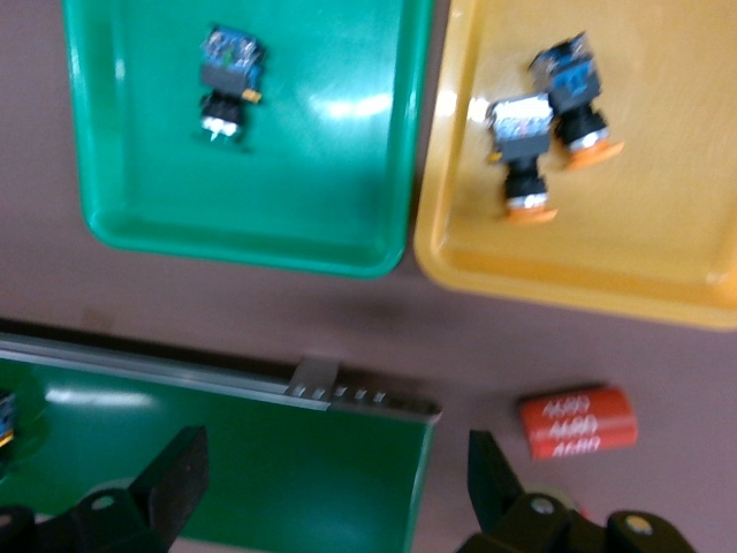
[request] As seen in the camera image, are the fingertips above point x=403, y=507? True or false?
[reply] True
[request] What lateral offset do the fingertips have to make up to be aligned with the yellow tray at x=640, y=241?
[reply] Right 21.8 cm
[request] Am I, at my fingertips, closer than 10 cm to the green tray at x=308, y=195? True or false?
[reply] False
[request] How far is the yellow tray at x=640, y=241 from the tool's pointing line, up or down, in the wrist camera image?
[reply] Up 6.7 cm
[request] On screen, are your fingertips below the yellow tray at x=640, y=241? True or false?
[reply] True
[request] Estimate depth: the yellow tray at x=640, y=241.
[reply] Approx. 33.7 cm
